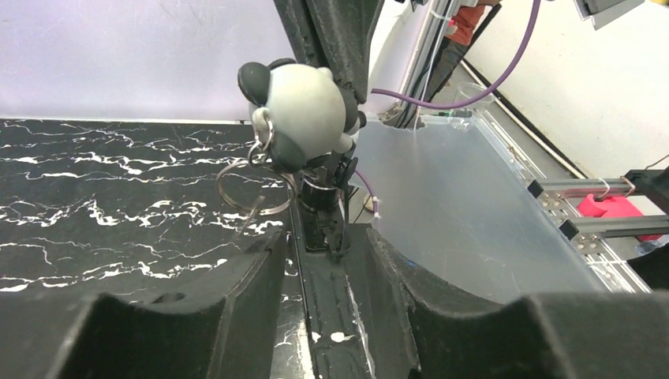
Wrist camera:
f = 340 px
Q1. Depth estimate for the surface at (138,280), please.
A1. 43.4 cm

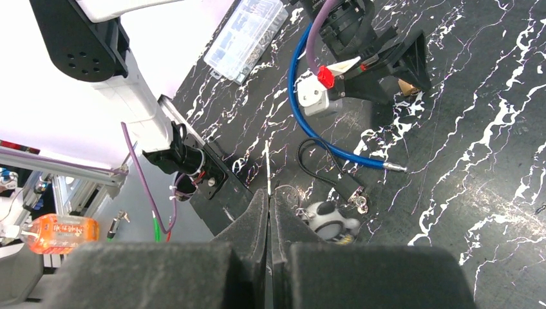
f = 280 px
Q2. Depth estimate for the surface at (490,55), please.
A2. 37.1 cm

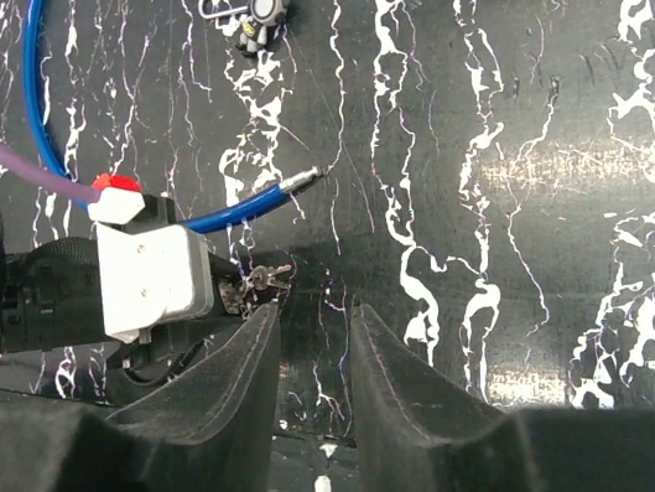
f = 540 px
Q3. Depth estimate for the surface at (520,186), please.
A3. 33.1 cm

